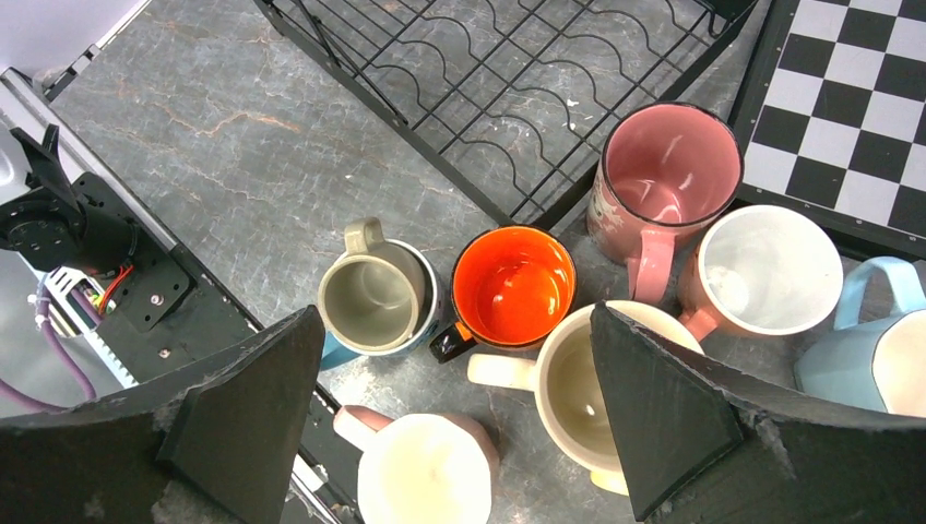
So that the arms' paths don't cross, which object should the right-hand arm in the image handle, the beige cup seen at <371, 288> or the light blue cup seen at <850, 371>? The light blue cup.
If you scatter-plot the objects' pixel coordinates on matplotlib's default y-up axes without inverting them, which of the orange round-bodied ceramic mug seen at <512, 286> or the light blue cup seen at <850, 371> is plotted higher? The light blue cup.
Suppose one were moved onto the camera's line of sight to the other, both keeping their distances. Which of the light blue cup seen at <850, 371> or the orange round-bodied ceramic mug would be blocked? The orange round-bodied ceramic mug.
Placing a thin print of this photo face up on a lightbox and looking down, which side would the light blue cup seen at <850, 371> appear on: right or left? Right.
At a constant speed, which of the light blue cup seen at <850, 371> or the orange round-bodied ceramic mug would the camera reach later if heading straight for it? The orange round-bodied ceramic mug.
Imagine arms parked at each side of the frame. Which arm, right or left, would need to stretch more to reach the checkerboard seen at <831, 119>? Left.
